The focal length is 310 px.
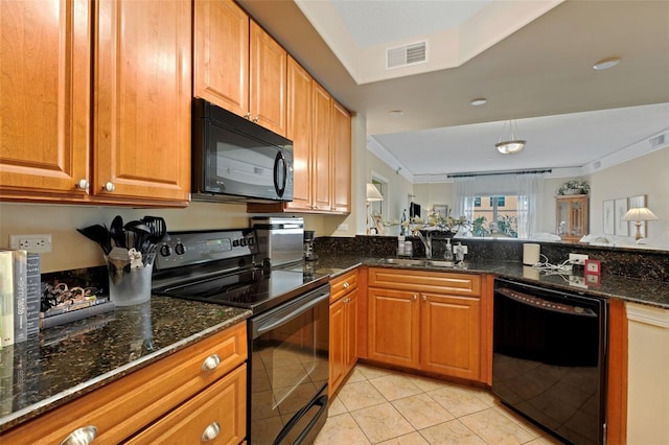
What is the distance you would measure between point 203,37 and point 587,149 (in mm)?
7513

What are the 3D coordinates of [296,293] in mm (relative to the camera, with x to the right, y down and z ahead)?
(-189, 349, 1532)

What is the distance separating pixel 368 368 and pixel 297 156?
1.83 meters

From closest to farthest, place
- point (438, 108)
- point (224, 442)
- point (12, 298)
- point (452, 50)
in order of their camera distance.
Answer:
point (12, 298) → point (224, 442) → point (452, 50) → point (438, 108)

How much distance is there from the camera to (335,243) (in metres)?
3.20

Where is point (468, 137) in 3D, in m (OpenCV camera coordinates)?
(2.36, -1.50, 5.45)

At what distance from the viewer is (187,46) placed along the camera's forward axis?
1.29m

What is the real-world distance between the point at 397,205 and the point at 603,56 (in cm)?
571

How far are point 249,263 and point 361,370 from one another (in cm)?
134

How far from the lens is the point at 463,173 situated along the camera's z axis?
9.00 metres

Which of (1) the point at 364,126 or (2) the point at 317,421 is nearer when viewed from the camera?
(2) the point at 317,421

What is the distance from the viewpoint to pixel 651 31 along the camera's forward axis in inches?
65.9

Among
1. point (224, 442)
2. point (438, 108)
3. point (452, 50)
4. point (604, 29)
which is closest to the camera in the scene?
point (224, 442)

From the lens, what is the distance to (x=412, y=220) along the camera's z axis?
287 cm

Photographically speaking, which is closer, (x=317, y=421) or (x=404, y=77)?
(x=317, y=421)

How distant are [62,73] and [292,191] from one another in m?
1.25

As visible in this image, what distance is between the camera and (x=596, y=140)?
18.2 ft

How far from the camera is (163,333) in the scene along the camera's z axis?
94 cm

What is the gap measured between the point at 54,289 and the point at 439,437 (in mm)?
2035

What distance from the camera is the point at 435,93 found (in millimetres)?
2512

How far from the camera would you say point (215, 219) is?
6.28 feet

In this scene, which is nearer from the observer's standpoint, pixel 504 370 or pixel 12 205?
pixel 12 205

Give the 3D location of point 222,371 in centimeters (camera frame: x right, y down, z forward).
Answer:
(-38, 51, 106)
